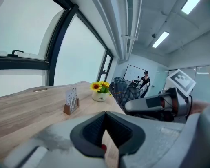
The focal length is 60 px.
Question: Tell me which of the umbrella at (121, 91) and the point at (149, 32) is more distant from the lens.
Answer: The point at (149, 32), I'd say.

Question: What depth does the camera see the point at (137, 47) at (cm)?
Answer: Close to 303.6 cm.

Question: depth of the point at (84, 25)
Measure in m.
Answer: Estimated at 0.796 m.

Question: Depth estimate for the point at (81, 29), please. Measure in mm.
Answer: Estimated at 801 mm.

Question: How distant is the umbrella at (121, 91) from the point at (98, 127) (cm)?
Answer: Looks like 11.8 cm.

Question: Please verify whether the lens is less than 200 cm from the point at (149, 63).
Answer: no

